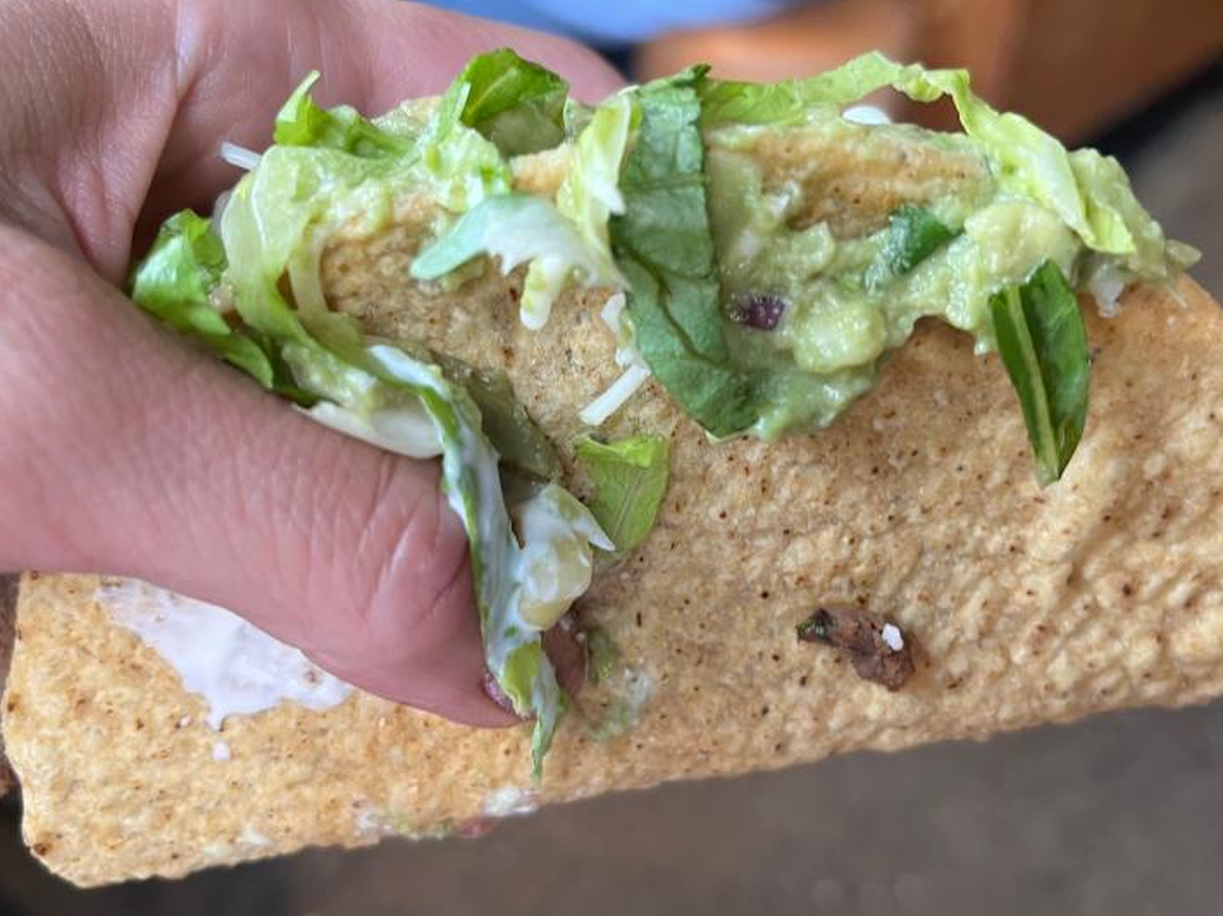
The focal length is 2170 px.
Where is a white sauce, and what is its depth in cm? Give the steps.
Position in the image: (219, 655)
Edges: (99, 591), (326, 708)
Apparent span = √((326 - 99)² + (708 - 591)²) = 255 px
True span ≈ 2.4 cm
Depth = focal length × true span / apparent span = 2170 × 2.4 / 255 = 20.4 cm
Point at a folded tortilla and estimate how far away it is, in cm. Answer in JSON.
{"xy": [731, 572], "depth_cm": 20.4}
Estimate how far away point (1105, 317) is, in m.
0.192
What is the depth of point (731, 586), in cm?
20.6
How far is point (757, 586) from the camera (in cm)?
20.5
